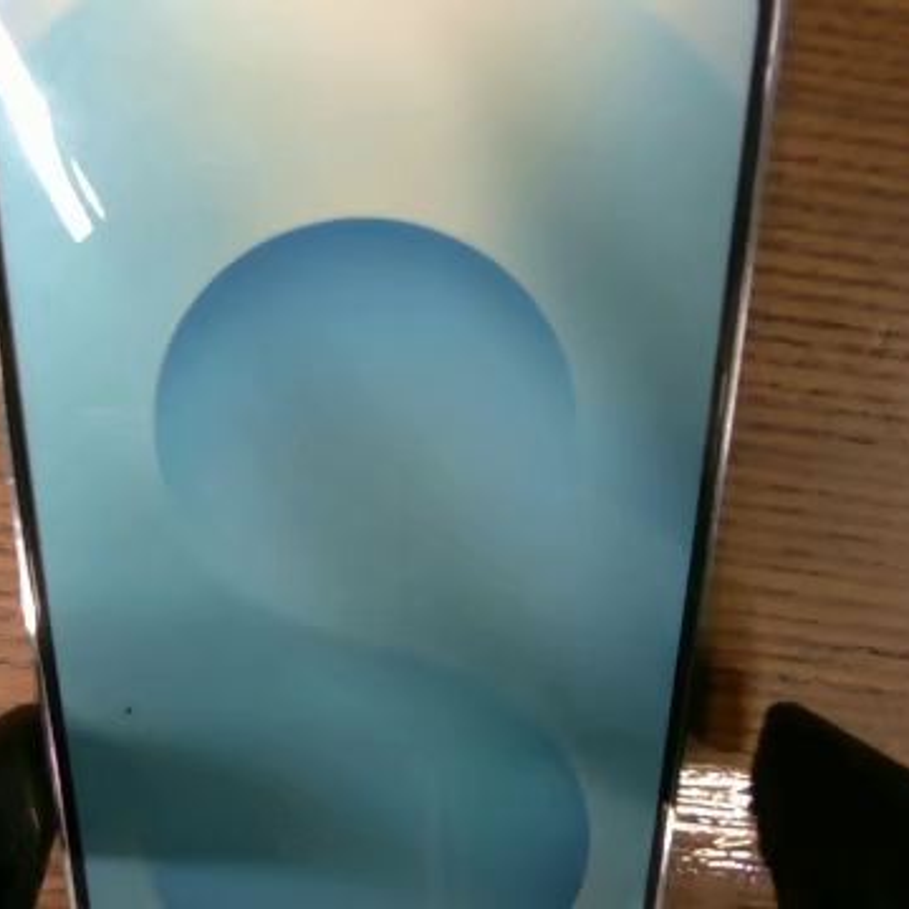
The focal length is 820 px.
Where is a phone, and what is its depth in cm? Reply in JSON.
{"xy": [367, 215], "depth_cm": 7.5}
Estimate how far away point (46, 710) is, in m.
0.09
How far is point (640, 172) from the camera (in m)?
0.08
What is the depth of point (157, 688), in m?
0.09
